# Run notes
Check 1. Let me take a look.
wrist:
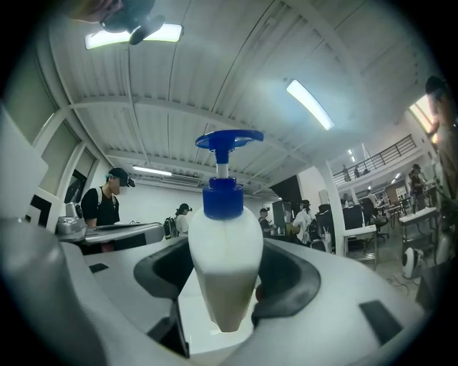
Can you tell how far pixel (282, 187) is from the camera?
Pixel (282, 187) has a depth from the camera of 3.92 metres.
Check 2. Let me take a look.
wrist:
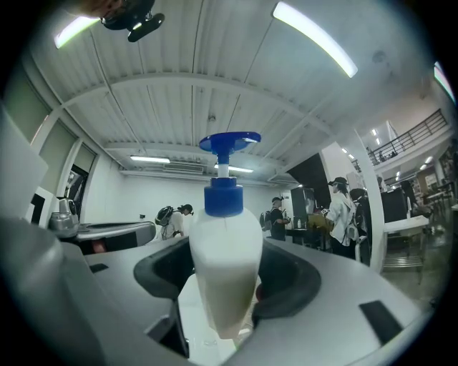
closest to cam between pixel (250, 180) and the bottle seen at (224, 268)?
Looking at pixel (250, 180) and the bottle seen at (224, 268), the camera sits closer to the bottle seen at (224, 268).
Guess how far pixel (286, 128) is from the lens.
Measured from the camera, pixel (286, 128) is 1.89 metres away.
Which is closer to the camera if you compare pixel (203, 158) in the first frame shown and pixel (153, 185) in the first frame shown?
Of pixel (203, 158) in the first frame shown and pixel (153, 185) in the first frame shown, the lower depth value goes to pixel (203, 158) in the first frame shown.
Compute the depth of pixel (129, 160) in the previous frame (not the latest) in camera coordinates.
From where the picture was taken, pixel (129, 160) in the previous frame (not the latest) is about 2.42 metres away.
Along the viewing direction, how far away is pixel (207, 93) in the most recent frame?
From the lens, pixel (207, 93) in the most recent frame is about 1.29 metres away.
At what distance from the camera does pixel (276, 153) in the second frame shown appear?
From where the picture was taken, pixel (276, 153) in the second frame shown is about 2.82 metres away.
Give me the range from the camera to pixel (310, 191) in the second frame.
Pixel (310, 191) in the second frame appears at a camera distance of 2.70 metres.
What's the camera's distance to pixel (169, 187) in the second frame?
The range from the camera to pixel (169, 187) in the second frame is 3.49 metres.
